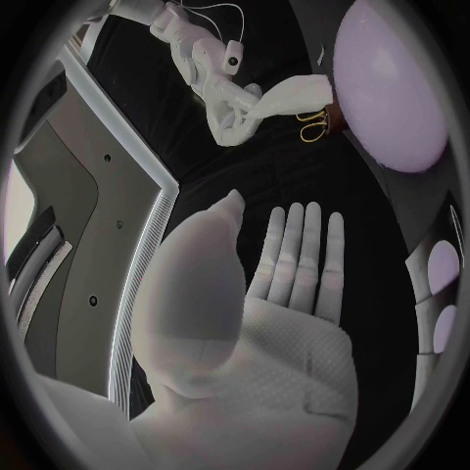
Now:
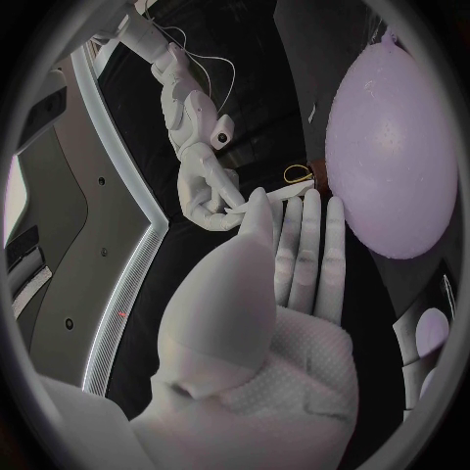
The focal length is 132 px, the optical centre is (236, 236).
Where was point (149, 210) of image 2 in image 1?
[158, 175]
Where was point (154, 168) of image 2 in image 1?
[158, 134]
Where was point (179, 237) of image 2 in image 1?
[191, 196]
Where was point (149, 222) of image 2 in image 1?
[159, 188]
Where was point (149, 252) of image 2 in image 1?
[162, 217]
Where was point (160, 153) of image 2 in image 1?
[162, 117]
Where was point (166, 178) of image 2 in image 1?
[172, 141]
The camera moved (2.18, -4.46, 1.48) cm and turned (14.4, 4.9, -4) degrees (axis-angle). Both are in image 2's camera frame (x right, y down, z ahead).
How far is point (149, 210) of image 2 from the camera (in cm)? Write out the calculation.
Match in image 1: (158, 175)
Lens distortion: too large to triangulate
Estimated depth ~ 142.9 cm
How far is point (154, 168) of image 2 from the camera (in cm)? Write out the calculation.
Match in image 1: (158, 134)
Lens distortion: too large to triangulate
Estimated depth ~ 129.1 cm
